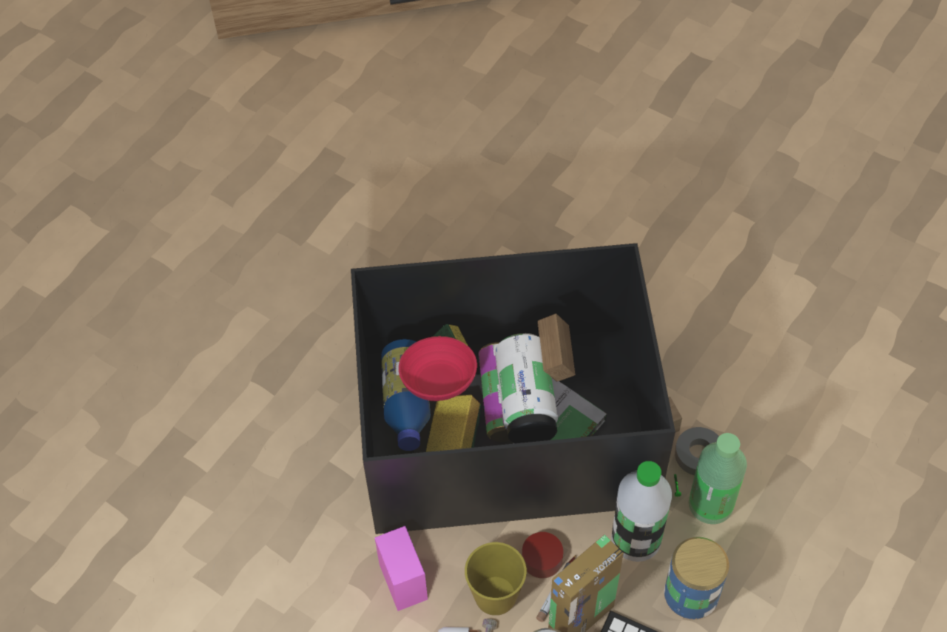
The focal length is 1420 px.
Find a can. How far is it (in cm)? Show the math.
Pixel: (696, 577)
Endpoints: (668, 569), (722, 587)
Size in the image = sqrt((722 - 668)^2 + (587 - 569)^2) = 57 px
Actual size ≈ 7.2 cm
Distance from the camera = focal length * actual size / size in the image = 1420 * 7.2 / 57 = 179.4 cm
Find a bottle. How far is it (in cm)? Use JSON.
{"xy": [401, 399], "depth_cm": 193.5}
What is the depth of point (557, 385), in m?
2.080
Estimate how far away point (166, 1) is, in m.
2.556
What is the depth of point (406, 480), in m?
1.852
